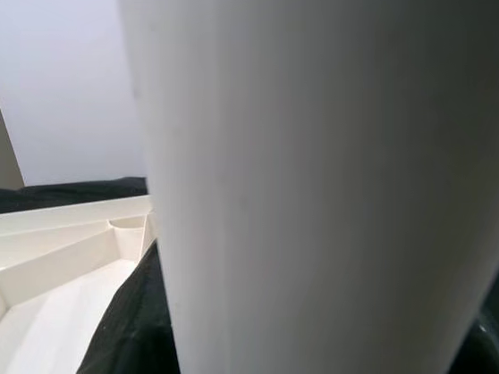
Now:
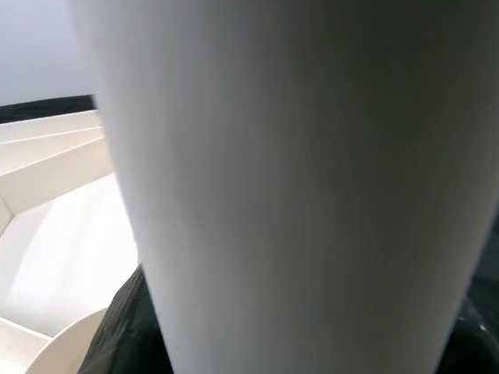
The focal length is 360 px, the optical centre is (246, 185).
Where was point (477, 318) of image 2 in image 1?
on the gripper
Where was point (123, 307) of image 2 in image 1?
on the gripper
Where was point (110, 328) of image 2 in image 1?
on the gripper
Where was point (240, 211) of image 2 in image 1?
out of view
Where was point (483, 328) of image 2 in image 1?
on the gripper
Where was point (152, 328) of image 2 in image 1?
on the gripper
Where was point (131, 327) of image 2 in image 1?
on the gripper
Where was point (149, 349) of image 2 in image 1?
on the gripper
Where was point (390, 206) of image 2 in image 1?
out of view
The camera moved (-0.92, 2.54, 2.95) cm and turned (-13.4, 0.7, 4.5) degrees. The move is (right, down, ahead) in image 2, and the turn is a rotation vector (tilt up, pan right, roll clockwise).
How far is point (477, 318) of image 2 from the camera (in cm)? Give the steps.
Match in image 1: it moves with the camera, so can't triangulate
Depth ≈ 6.2 cm
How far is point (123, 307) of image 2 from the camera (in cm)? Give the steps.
Match in image 1: it moves with the camera, so can't triangulate
Depth ≈ 6.4 cm
